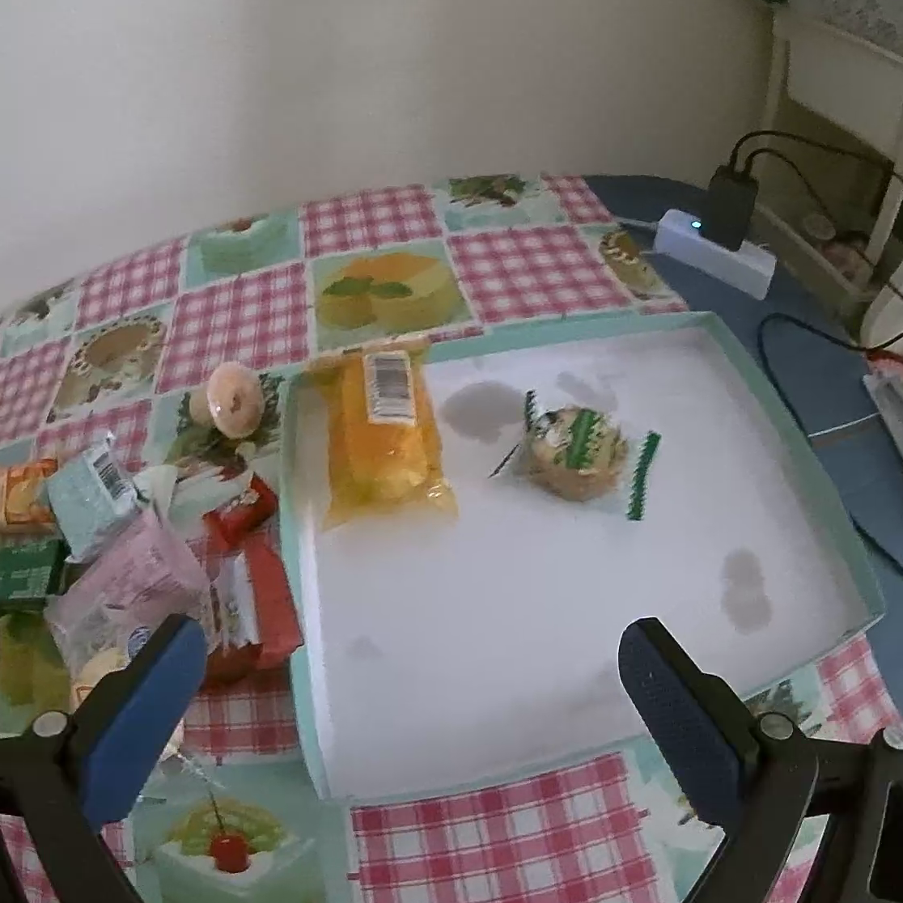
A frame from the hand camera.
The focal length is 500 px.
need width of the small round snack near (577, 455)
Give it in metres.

0.054 m.

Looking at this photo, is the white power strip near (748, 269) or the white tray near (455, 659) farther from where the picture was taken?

The white power strip.

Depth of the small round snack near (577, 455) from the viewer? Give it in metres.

0.245 m.

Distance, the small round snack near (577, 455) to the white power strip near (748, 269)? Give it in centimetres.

28.3 cm.

